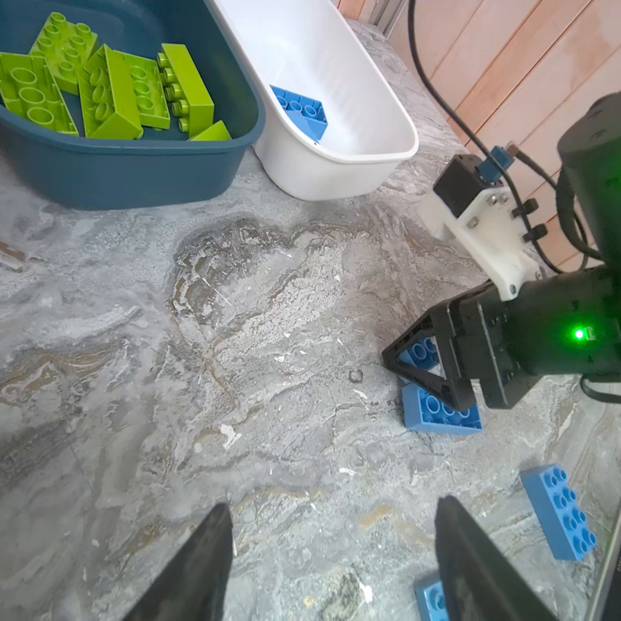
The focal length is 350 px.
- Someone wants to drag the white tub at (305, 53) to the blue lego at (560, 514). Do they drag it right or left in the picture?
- Right.
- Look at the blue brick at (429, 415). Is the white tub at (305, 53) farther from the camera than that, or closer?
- Farther.
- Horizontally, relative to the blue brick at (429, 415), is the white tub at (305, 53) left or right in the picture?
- Left.
